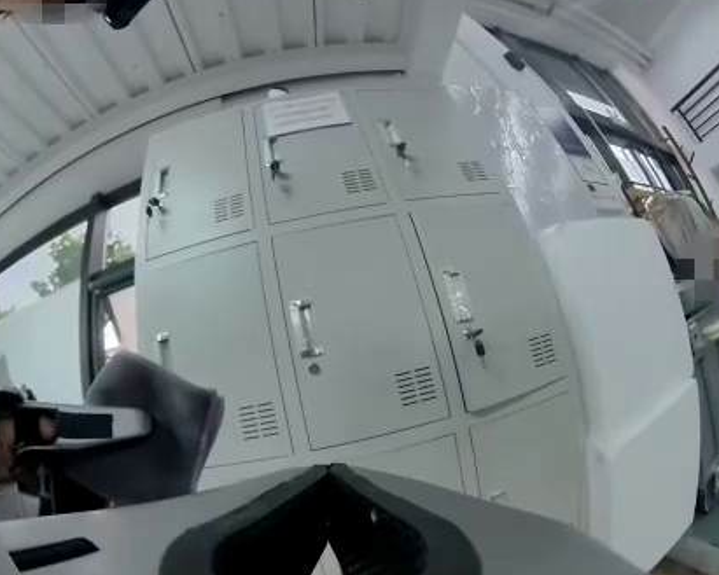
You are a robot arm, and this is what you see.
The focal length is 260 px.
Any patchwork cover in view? no
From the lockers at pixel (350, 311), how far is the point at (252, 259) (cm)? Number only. 22.0
